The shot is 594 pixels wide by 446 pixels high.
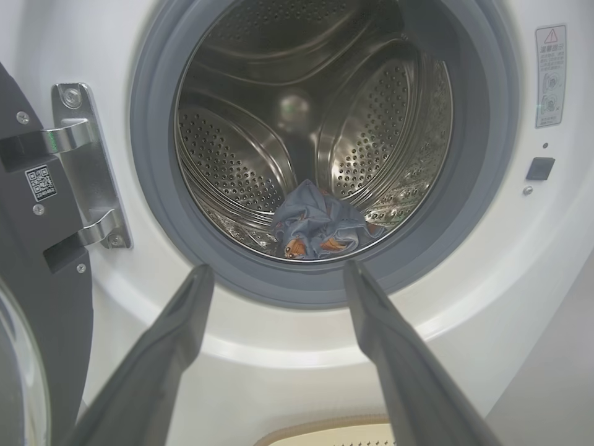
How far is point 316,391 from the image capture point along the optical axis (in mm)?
406

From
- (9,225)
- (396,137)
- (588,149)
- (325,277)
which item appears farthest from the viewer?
(396,137)

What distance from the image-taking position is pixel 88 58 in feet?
0.70

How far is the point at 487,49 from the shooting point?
0.24 m

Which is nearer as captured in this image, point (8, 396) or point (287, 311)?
point (8, 396)

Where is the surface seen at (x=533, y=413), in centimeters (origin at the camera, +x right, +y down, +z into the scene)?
(48.0, 38.5, 58.8)

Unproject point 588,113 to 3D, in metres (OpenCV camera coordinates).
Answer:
(0.240, -0.091, 0.250)

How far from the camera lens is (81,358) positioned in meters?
0.23

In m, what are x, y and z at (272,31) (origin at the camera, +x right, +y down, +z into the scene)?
(-0.042, -0.325, 0.525)

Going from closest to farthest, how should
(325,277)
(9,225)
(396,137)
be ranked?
(9,225), (325,277), (396,137)

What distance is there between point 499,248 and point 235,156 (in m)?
0.47

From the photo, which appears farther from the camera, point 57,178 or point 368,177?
point 368,177

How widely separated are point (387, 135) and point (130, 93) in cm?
49.1

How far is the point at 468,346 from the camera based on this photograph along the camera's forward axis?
0.37 m

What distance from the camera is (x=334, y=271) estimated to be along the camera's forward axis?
382 millimetres

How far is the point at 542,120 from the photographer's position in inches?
10.08

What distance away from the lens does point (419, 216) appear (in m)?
0.37

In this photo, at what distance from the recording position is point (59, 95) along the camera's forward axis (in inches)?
8.51

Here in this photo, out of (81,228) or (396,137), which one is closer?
(81,228)

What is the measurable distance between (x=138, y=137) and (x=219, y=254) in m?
0.13

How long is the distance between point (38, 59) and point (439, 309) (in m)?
0.44

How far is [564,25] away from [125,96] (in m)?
0.33

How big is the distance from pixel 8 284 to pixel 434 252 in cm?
35.8
